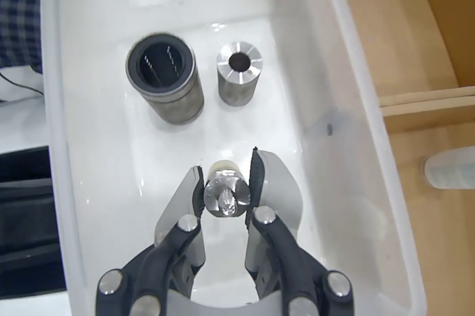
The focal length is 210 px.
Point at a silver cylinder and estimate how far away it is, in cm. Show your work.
Location: (240, 62)
Edges: (217, 73), (259, 73)
Span in pixels = 259 - 217 = 42 px
Actual span ≈ 3.5 cm
Distance from the camera = focal length · actual span / span in pixels = 210 · 3.5 / 42 = 17.5 cm
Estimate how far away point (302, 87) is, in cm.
19.7
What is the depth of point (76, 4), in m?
0.163
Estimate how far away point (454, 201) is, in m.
0.213
